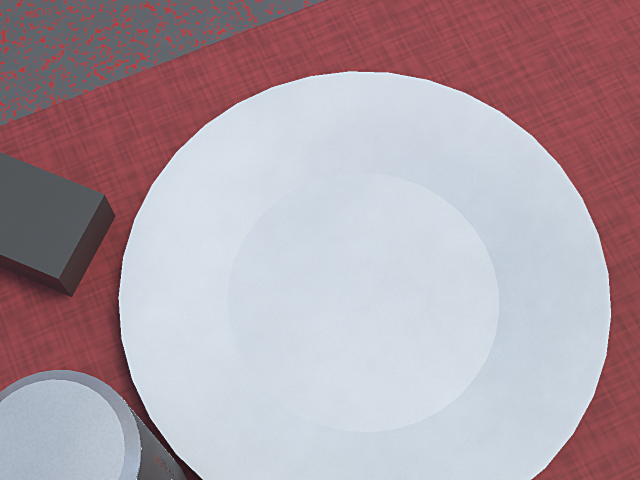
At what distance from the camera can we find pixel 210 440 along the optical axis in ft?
1.40

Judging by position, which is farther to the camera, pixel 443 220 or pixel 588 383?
pixel 443 220

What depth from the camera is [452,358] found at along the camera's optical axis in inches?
17.71

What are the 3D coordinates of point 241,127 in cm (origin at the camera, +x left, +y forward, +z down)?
(3.6, 47.7, -5.2)

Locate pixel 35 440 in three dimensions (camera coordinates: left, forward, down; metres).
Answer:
(0.085, 0.308, 0.060)

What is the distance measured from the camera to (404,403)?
17.43 inches

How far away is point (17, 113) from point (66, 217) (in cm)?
114.4

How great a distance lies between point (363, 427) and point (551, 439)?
3.07 inches

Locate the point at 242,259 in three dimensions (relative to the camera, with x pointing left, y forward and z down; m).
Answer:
(0.035, 0.467, 0.009)

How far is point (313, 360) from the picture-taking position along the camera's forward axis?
1.476ft

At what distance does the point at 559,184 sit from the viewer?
0.46m

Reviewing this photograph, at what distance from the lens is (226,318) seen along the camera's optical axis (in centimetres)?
45.6

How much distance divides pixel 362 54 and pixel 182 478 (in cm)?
22.4

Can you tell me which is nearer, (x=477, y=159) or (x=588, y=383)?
(x=588, y=383)

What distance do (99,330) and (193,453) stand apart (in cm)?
7.6

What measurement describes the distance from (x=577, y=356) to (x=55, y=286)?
9.03 inches

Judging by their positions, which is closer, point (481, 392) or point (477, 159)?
point (481, 392)

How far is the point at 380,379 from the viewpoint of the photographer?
0.45 meters

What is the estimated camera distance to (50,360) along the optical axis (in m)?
0.45

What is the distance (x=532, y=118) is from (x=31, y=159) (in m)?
0.24

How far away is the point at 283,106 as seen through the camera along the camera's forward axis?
1.577ft
